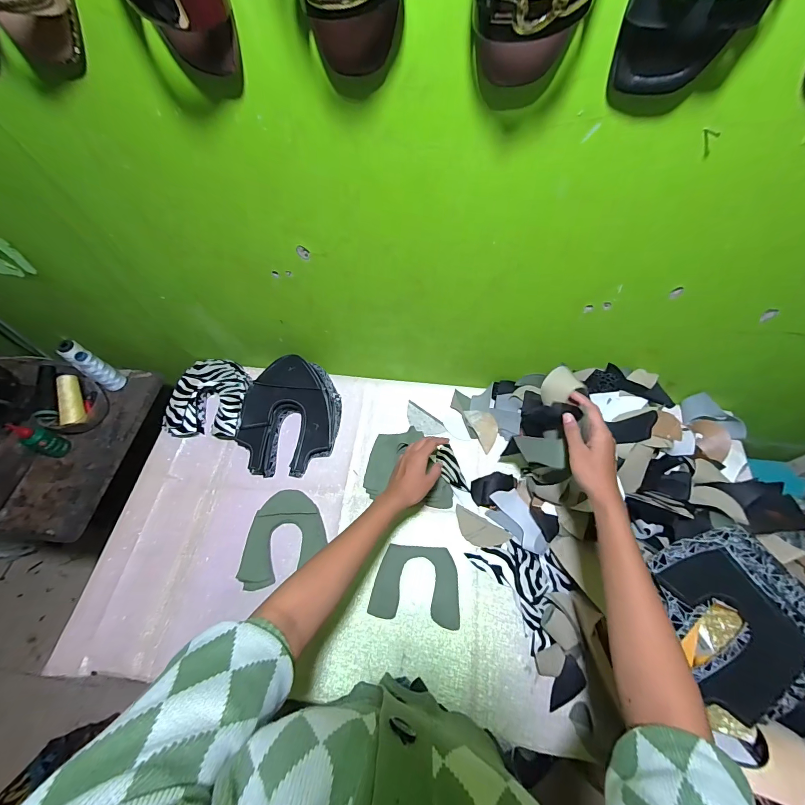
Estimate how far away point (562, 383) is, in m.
0.529
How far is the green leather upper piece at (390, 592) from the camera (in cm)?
63.5
